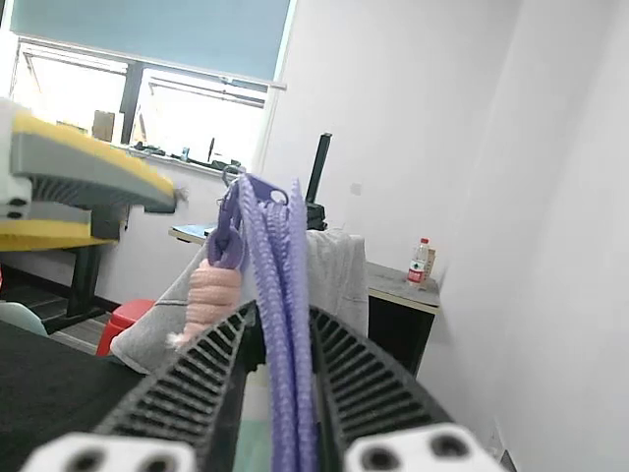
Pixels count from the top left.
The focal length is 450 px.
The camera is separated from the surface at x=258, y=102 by 87 inches.
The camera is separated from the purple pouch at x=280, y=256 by 5 inches.
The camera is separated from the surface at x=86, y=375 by 23 inches.
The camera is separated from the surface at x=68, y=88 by 100 inches.
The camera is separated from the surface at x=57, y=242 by 8 inches.
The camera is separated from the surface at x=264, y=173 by 83 inches.
